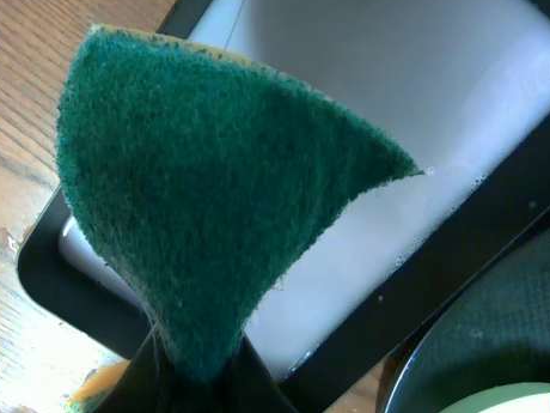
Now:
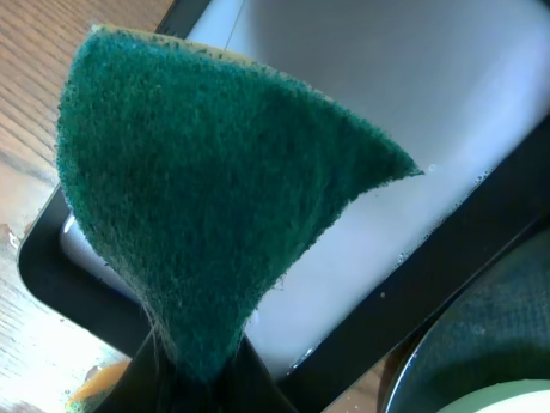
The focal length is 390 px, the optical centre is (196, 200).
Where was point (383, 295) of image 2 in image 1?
[381, 298]
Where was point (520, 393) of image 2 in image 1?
[518, 396]
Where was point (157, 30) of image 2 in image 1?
[156, 32]
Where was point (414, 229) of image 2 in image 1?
[412, 232]
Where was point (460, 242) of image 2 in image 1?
[458, 245]
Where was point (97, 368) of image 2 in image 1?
[96, 371]
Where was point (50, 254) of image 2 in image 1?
[49, 257]
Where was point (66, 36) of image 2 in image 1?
[65, 41]
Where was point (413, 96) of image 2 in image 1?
[410, 100]
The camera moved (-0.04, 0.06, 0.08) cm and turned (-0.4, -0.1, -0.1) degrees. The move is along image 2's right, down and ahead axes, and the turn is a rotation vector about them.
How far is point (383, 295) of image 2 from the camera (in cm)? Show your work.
Match in image 1: (381, 298)
Lens distortion: small
Corrected for the turn = (381, 298) rotated by (0.4, 0.1, 0.1) degrees = (381, 296)
Shift in x = 381 − 383 = -2 px, too small to triangulate
Depth ≈ 22.4 cm
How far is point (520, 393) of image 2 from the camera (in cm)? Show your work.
Match in image 1: (518, 396)
Lens distortion: small
Corrected for the turn = (518, 396) rotated by (0.4, 0.1, 0.1) degrees = (518, 393)
Shift in x = 518 − 520 = -2 px, too small to triangulate
Depth ≈ 23.6 cm
